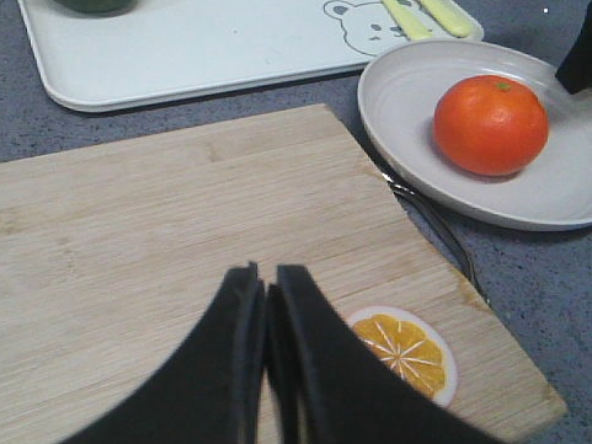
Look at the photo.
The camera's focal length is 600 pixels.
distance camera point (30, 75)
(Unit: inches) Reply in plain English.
Its depth is about 16.2 inches.
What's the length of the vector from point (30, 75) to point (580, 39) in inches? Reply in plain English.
roughly 15.3 inches
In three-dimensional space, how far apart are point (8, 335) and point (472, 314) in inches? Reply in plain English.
Approximately 8.9 inches.
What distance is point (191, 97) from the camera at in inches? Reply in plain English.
Point (191, 97) sits about 16.8 inches away.
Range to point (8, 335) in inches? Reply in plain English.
It's roughly 10.7 inches from the lens.
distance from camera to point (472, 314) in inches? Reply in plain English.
About 12.7 inches.
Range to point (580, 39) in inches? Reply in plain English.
Point (580, 39) sits about 16.9 inches away.
